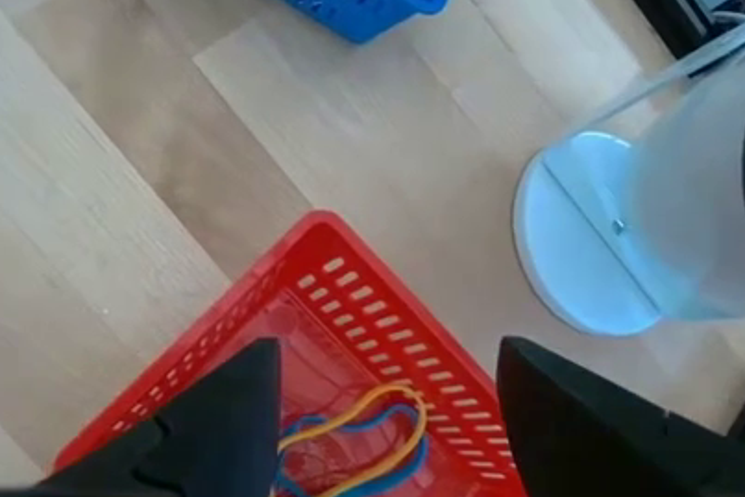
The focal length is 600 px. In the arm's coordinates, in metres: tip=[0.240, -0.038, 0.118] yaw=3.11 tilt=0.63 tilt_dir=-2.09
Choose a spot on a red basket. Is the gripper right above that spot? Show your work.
Red basket: at (328, 303)
Going straight down, the gripper lands at: (255, 372)
Offset right in the image: about 0.024 m
Offset up in the image: about 0.026 m
Image right, in the arm's axes = (cos(yaw), sin(yaw)) = (cos(3.11), sin(3.11)) = (-1.000, 0.032)
Image up, in the arm's axes = (-sin(yaw), cos(yaw)) = (-0.032, -1.000)
Move = offset right * image right + offset up * image up = 0.024 * (-1.000, 0.032) + 0.026 * (-0.032, -1.000) = (-0.025, -0.025) m
Target = tip + move = (0.240, -0.038) + (-0.025, -0.025) = (0.215, -0.063) m
Length of the move = sqrt((-0.025)^2 + (-0.025)^2) = 0.035 m
Lined up (within 0.02 m)? 0.035 >= 0.02, so no
